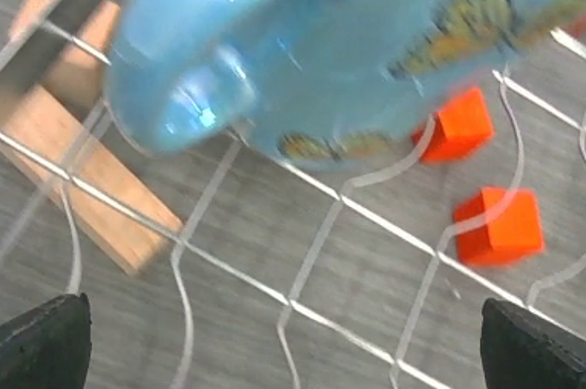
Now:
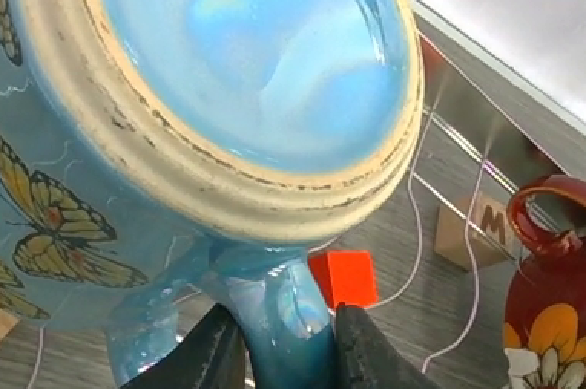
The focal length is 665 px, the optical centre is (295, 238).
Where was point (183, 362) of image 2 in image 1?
on the gripper
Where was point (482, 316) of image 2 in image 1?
out of view
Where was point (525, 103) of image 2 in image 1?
out of view
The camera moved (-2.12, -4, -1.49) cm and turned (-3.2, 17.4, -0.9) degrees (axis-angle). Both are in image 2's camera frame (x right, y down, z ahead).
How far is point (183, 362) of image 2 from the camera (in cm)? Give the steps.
In image 1: it moves with the camera, so can't triangulate
Depth by eye ≈ 10.6 cm
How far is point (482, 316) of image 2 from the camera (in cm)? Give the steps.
In image 1: out of view, so can't triangulate
Depth by eye ≈ 37.1 cm
